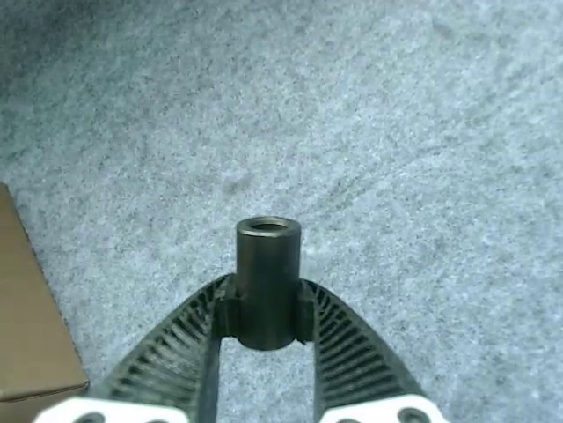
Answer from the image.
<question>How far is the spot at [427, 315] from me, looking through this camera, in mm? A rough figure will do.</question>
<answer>163</answer>
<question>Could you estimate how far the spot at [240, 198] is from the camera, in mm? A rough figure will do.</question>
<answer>202</answer>
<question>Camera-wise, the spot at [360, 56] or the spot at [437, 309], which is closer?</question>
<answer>spot at [437, 309]</answer>
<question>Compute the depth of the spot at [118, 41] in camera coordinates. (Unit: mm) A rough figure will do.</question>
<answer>260</answer>
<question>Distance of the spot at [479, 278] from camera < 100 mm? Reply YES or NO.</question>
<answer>NO.</answer>
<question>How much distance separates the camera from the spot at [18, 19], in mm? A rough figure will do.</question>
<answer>302</answer>
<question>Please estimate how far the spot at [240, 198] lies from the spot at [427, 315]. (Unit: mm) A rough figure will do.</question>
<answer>103</answer>
